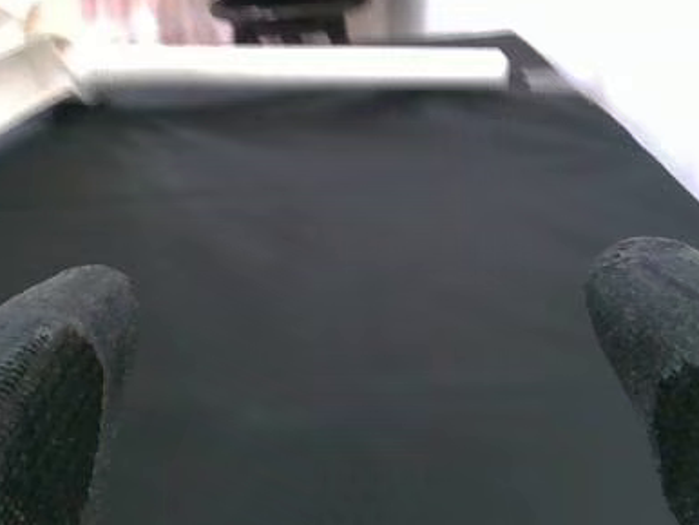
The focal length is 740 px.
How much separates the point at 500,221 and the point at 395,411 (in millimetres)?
180

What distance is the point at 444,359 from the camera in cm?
34.7

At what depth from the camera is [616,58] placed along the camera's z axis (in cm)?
62.0

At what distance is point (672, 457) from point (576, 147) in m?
0.487

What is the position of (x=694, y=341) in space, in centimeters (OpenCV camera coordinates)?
(3.6, 0.8, 8.0)

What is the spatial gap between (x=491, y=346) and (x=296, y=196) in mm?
192

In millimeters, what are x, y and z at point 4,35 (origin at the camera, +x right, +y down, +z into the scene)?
(-276, -181, 559)

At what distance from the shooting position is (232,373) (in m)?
0.341

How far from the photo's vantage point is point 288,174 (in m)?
0.524

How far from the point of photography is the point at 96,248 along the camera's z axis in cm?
43.8

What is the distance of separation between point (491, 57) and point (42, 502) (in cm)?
62.5

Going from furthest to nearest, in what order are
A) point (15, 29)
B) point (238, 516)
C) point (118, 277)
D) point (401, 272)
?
point (15, 29)
point (401, 272)
point (238, 516)
point (118, 277)

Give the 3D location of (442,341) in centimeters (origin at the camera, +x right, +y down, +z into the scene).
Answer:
(4.4, 3.7, 35.7)

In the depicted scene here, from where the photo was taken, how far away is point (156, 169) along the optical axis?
533 millimetres

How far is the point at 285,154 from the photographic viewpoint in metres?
0.552

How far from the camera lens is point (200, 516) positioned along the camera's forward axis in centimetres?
27.2

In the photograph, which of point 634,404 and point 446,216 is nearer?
point 634,404

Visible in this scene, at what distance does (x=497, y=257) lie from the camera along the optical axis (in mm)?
421

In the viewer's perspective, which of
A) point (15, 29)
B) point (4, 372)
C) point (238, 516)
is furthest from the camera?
point (15, 29)

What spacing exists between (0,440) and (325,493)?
0.748ft

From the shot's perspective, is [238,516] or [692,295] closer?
[692,295]

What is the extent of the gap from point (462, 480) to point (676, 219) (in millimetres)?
247

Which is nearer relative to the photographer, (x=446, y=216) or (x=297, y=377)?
(x=297, y=377)
